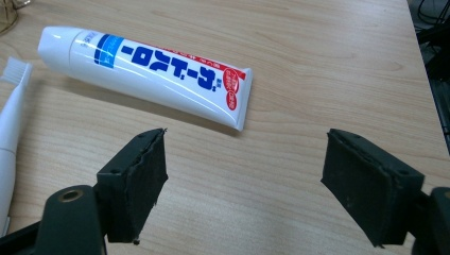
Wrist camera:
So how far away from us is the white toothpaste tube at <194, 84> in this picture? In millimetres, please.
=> 163mm.
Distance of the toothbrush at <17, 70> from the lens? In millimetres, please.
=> 171mm.
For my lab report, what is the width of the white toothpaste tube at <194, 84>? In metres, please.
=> 0.039m.
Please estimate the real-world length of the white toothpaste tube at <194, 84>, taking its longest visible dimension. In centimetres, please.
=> 15.3cm.
